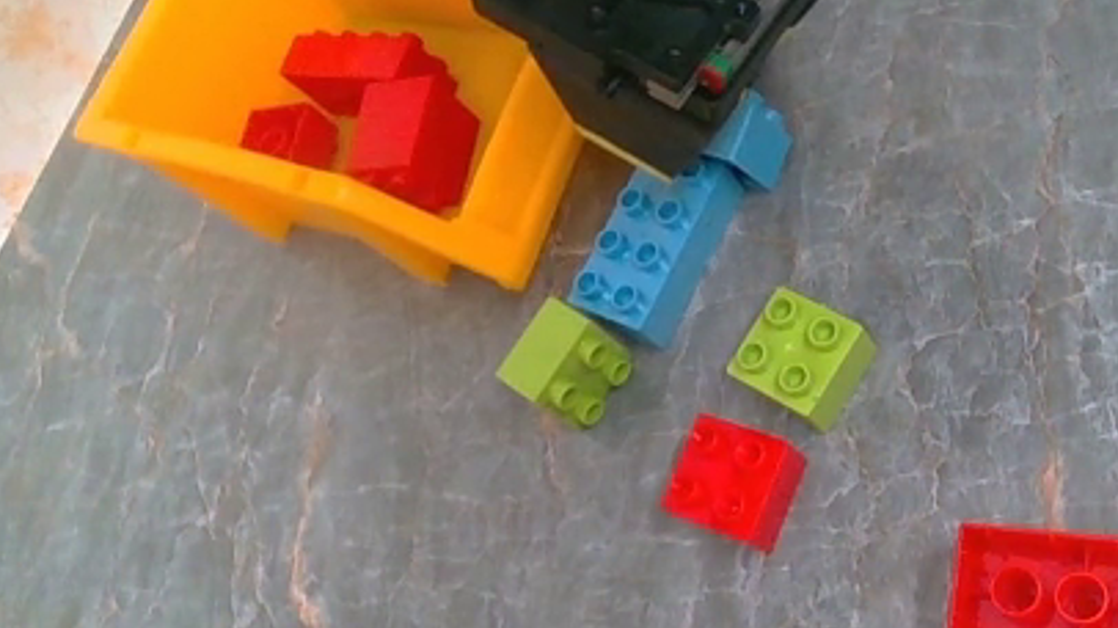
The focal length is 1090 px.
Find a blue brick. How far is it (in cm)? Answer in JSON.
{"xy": [662, 235], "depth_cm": 35.2}
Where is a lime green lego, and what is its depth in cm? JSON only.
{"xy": [802, 356], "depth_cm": 32.3}
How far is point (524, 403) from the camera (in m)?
0.379
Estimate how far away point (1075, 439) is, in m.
0.304
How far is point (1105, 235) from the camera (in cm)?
32.0
